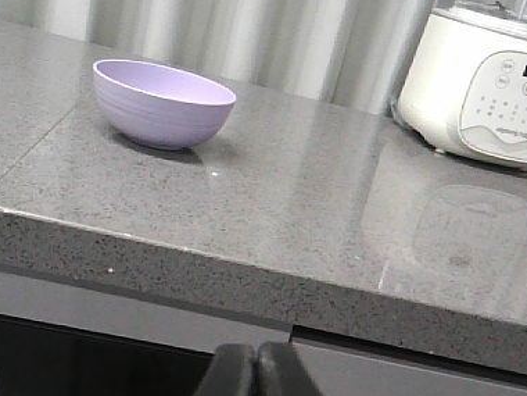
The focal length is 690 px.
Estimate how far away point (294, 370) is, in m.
0.10
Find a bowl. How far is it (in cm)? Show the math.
Pixel: (162, 106)
Opposite edges: (94, 90), (223, 122)
Size in pixels = sqrt((223 - 94)**2 + (122 - 90)**2) = 133 px
Physical size ~ 12.0 cm
Distance from the camera = focal length * physical size / size in pixels = 690 * 12.0 / 133 = 62.3 cm
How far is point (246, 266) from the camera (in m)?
0.48
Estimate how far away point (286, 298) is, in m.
0.49
